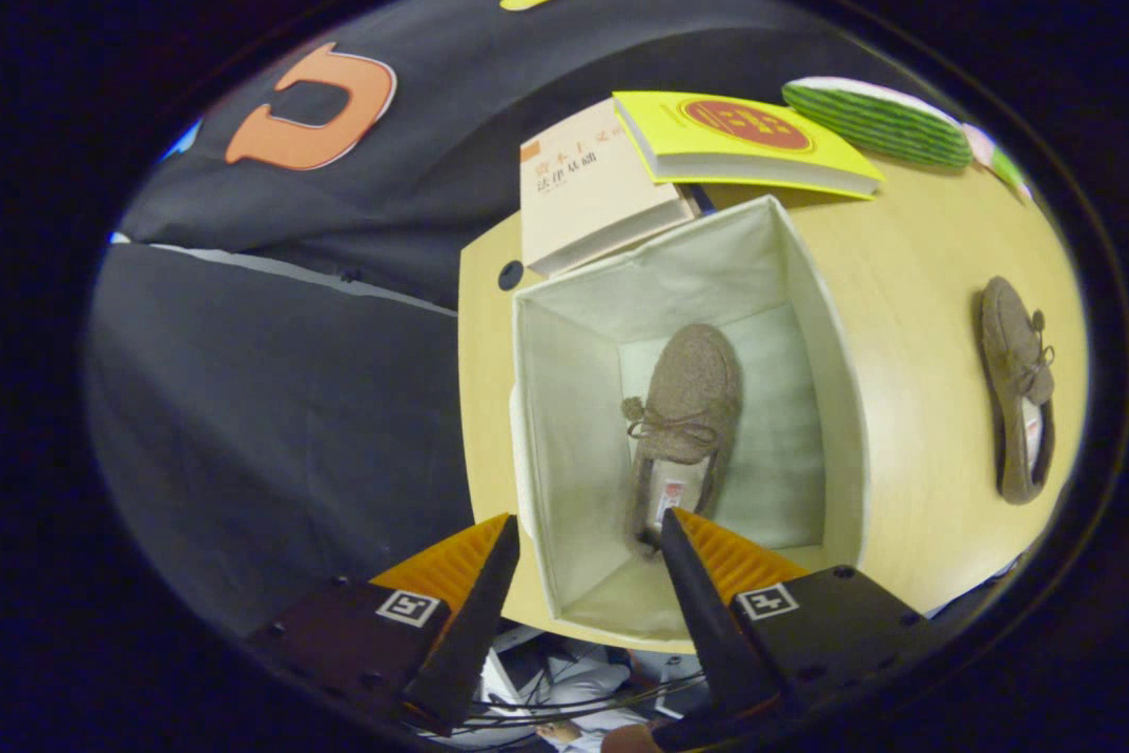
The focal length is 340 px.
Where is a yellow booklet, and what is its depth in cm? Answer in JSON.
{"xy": [755, 149], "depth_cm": 19.6}
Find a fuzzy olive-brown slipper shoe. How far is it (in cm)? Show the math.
Location: (684, 423)
Opposite edges: (639, 441), (733, 441)
Size in the image = 733 − 639 = 94 px
Actual size ≈ 8.3 cm
Distance = focal length × actual size / size in the image = 340 × 8.3 / 94 = 30.0 cm
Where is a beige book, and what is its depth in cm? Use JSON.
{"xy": [596, 207], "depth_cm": 28.1}
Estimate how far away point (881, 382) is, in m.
0.226
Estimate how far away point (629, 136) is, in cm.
26.3
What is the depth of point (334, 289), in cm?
62.0
